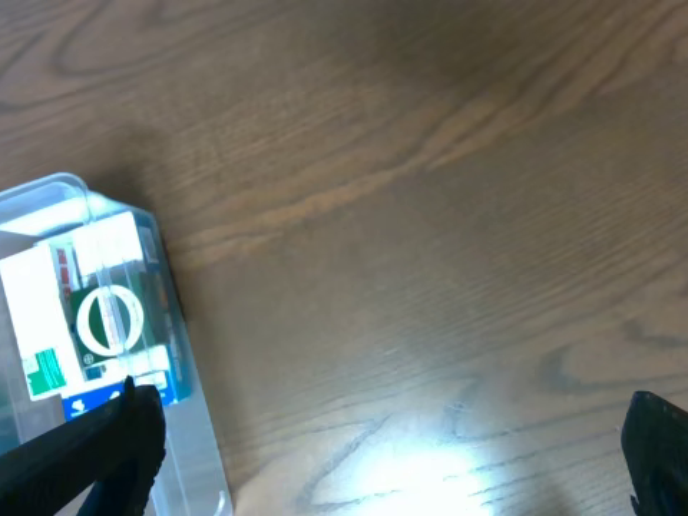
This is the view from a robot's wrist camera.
**Question:** Is the container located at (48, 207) less than 10 inches from where the fingers end?
**Answer:** No.

